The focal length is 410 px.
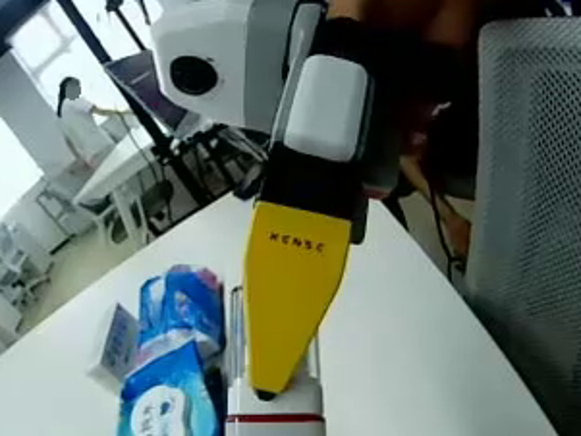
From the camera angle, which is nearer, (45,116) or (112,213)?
(112,213)

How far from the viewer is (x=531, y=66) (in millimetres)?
203

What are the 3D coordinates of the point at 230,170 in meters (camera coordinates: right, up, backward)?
(-0.333, 0.272, -2.287)

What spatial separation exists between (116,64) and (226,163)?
4.735 feet

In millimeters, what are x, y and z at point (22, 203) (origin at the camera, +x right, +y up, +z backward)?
(-3336, 337, -4345)

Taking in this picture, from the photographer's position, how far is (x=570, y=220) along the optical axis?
21.0 centimetres

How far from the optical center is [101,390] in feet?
1.509

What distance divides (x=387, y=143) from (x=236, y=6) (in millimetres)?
79

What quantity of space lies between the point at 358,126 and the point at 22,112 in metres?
5.334

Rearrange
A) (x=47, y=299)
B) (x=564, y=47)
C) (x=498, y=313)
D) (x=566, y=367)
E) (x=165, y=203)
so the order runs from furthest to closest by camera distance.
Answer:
1. (x=47, y=299)
2. (x=165, y=203)
3. (x=498, y=313)
4. (x=566, y=367)
5. (x=564, y=47)

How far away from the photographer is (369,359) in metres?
0.311

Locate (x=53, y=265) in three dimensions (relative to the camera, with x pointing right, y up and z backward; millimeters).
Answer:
(-2849, -455, -4304)

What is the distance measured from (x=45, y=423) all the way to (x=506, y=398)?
591 mm

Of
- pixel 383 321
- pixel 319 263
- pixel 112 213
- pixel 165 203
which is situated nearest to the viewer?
pixel 319 263

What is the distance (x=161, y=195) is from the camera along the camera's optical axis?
2.442m

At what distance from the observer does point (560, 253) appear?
0.725 feet

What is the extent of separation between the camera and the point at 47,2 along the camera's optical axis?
371.6 cm

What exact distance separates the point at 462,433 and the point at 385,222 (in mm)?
264

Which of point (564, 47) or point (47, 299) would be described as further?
point (47, 299)

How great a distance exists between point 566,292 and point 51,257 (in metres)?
5.270

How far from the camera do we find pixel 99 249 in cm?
368.9

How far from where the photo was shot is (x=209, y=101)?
0.183 m

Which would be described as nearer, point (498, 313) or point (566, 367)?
point (566, 367)
